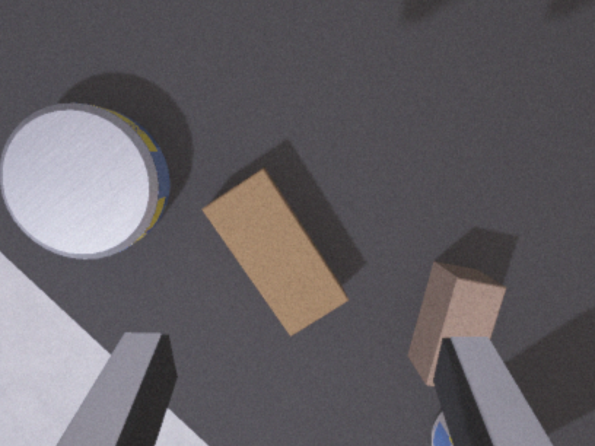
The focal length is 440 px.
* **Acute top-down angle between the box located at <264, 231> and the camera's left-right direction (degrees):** 57 deg
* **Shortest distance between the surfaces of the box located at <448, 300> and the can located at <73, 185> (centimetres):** 17.5 centimeters
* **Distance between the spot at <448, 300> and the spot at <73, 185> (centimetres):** 22.0 centimeters
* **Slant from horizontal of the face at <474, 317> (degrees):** 0 deg
